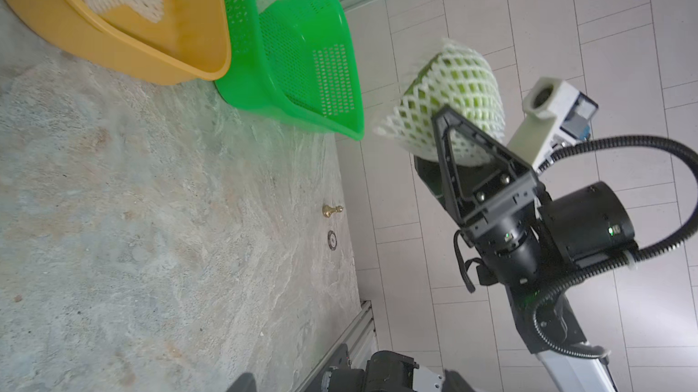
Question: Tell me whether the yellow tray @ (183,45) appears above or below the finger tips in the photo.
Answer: The yellow tray @ (183,45) appears above the finger tips in the photo.

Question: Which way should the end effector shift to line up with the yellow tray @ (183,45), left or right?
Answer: From the hand's current position, the yellow tray @ (183,45) is to the left.

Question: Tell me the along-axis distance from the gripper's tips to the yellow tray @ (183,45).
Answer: Projected onto the approach axis, the distance from the fingertips to the yellow tray @ (183,45) comes to 28.2 cm.

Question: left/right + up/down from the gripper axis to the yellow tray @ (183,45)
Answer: The in-plane displacement from the gripper axis to the yellow tray @ (183,45) amounts to 16.9 cm to the left and 8.6 cm up.

